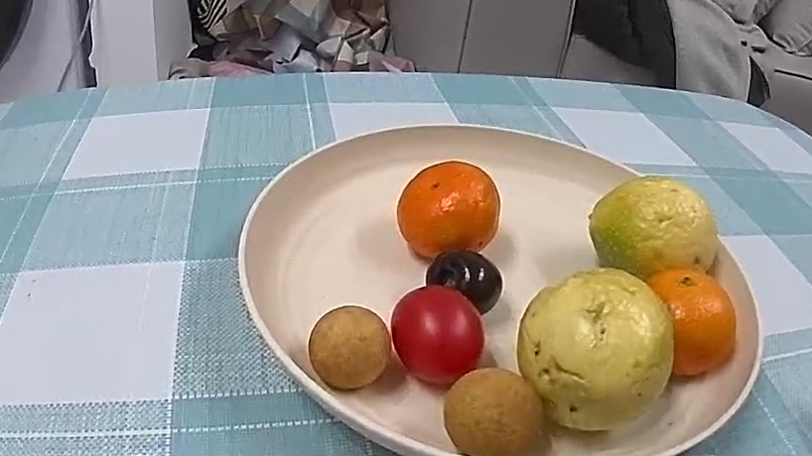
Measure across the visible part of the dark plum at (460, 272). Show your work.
True span ≈ 2.6 cm
Edge pixels: (435, 258), (500, 295)
Span in pixels = √((500 - 435)² + (295 - 258)²) = 75 px
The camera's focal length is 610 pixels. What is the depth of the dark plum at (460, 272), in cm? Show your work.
Depth = focal length × true span / span in pixels = 610 × 2.6 / 75 = 21.1 cm
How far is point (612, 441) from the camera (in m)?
0.185
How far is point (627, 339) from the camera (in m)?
0.160
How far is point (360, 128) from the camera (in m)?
0.343
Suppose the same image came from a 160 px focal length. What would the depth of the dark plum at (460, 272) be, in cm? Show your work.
Depth = focal length × true span / span in pixels = 160 × 2.6 / 75 = 5.5 cm
